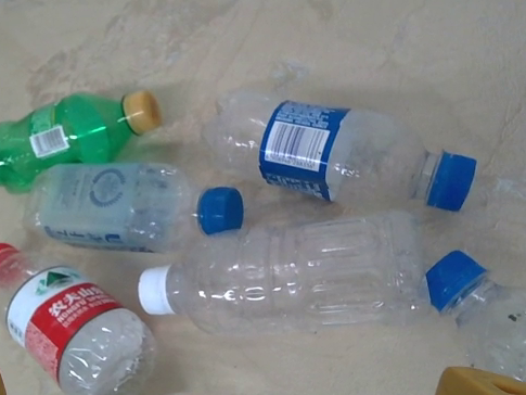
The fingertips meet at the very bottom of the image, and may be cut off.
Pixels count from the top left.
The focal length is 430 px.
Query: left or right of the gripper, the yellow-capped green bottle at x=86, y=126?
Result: Hmm, left.
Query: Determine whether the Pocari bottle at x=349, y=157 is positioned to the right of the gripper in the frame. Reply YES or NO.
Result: YES
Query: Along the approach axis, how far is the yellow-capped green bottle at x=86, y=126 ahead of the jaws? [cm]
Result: Approximately 25.4 centimetres.
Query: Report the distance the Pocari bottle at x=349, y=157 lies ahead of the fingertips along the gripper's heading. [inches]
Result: 6.2 inches along the approach axis.
